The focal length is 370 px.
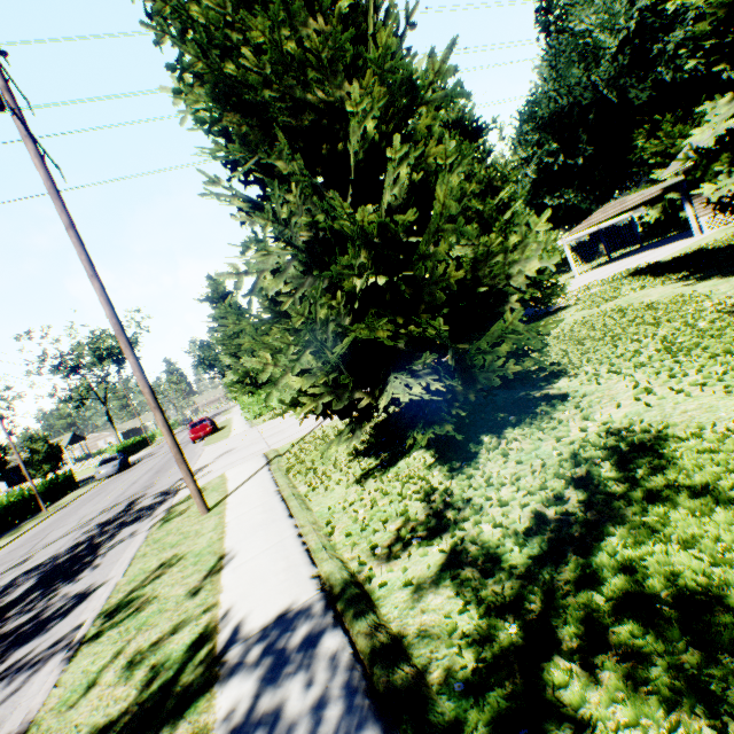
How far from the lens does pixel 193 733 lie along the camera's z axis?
9.23 feet

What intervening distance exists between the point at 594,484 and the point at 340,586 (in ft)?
9.48

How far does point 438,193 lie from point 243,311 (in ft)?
11.9

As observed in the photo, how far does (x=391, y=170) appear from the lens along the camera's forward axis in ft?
16.1

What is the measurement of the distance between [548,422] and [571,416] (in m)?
0.35

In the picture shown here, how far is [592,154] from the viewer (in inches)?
1671

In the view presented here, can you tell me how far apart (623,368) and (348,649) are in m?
6.60

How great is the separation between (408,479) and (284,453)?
22.6 feet

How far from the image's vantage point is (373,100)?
183 inches

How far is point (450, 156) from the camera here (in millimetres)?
4852

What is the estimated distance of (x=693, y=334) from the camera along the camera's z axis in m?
6.91

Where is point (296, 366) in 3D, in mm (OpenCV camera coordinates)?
(-899, -7, 4680)

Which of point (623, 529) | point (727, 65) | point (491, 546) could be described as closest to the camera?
point (623, 529)

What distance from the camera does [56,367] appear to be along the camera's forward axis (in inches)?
1988

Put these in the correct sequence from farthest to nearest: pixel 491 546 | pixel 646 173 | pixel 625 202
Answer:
pixel 646 173
pixel 625 202
pixel 491 546

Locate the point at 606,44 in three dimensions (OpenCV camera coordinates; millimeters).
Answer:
(21726, -29332, 33344)

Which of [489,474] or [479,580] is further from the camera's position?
[489,474]

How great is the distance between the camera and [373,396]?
5.34m

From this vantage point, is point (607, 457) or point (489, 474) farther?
point (489, 474)

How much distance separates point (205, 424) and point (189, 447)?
2008 mm

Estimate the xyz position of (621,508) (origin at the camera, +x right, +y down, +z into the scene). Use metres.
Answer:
(2.35, 1.31, 3.39)

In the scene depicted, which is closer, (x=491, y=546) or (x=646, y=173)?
(x=491, y=546)

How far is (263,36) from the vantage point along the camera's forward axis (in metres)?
4.31
